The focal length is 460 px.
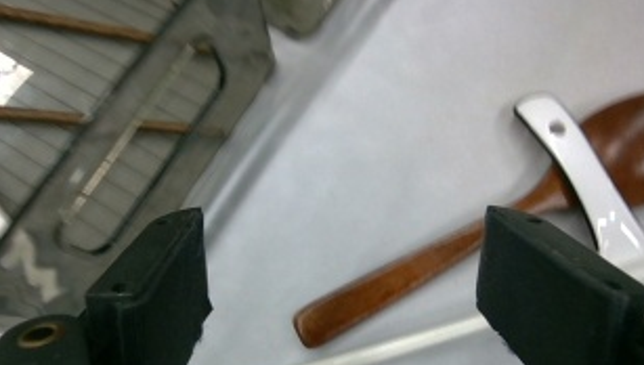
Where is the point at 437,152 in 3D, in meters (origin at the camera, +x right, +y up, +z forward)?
(0.050, 0.013, 0.200)

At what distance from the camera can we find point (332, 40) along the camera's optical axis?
0.733 ft

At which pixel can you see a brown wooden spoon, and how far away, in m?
[408,280], 0.176 m

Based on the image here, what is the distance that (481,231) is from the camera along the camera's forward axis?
0.179 m

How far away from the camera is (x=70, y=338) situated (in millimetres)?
62

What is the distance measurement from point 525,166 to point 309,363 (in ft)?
0.396

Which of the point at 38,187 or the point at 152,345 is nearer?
the point at 152,345

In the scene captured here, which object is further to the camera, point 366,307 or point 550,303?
point 366,307

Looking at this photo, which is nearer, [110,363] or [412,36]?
[110,363]

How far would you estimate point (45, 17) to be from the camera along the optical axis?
234 mm

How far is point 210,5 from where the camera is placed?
14.9 cm

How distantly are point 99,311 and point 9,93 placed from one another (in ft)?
0.691

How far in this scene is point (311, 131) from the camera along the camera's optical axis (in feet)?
0.680

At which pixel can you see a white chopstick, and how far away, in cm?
[366,359], 17.1 cm

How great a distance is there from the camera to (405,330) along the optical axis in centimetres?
17.4

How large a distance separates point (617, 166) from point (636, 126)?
0.018 meters

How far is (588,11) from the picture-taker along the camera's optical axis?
0.220 metres

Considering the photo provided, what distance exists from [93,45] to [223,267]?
5.34 inches

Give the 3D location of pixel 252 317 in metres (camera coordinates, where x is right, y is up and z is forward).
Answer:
(-0.028, -0.054, 0.180)
